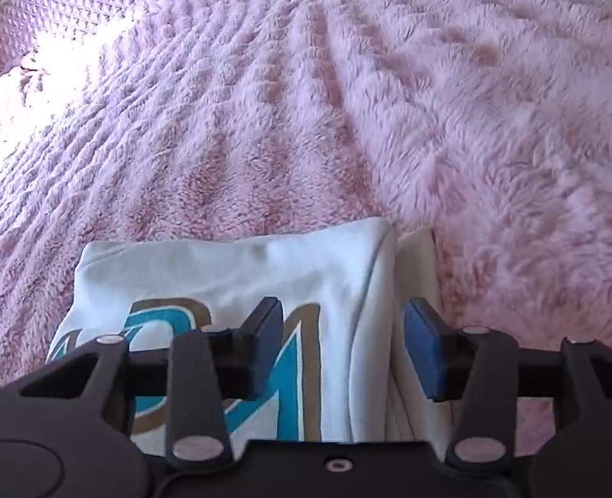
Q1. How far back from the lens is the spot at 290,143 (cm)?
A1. I'd estimate 40.3 cm.

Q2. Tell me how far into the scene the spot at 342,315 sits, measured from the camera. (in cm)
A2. It's roughly 19.9 cm from the lens.

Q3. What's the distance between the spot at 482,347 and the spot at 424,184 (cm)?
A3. It's about 17.8 cm.

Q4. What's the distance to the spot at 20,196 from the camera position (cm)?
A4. Close to 69.5 cm.

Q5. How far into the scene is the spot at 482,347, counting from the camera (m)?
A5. It's about 0.088 m away.

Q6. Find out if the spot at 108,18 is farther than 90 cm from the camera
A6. Yes.

